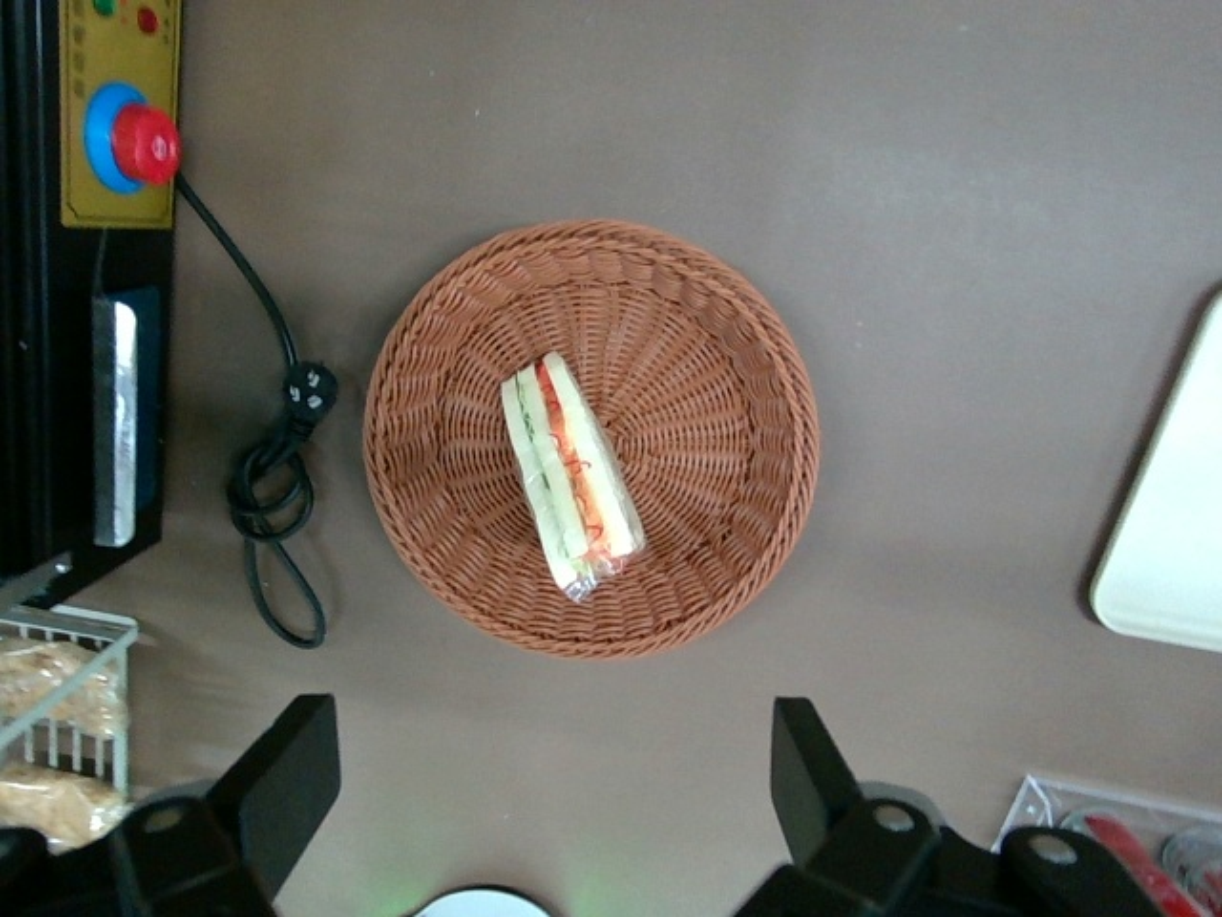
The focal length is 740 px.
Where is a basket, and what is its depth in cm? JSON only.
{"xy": [726, 383], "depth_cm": 49.8}
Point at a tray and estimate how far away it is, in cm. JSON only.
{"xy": [1165, 554], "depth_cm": 53.8}
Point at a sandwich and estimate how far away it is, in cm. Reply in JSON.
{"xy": [569, 480], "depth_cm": 43.9}
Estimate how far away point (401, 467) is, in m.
0.498
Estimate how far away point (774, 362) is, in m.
0.449
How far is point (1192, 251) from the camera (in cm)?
47.7
